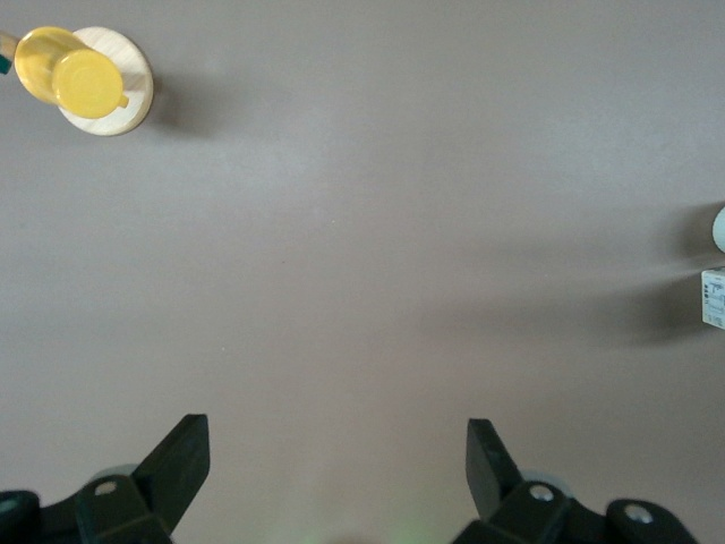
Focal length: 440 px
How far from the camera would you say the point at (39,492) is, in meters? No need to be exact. 0.69 m
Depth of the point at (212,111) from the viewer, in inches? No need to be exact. 23 in
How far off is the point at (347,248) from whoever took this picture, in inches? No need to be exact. 23 in
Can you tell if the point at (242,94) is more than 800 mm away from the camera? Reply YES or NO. NO
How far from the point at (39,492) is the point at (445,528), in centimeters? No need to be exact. 64 cm
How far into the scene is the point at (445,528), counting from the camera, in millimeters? 670 mm
